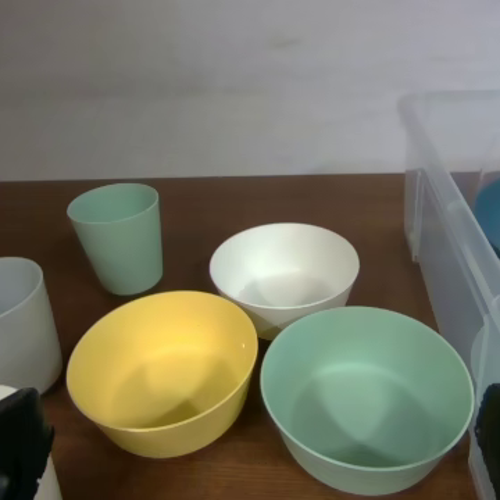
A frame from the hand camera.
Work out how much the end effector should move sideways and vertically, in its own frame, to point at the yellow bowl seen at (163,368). 0.073m to the left; 0.138m down.
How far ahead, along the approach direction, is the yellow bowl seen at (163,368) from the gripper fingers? Approx. 0.172m.
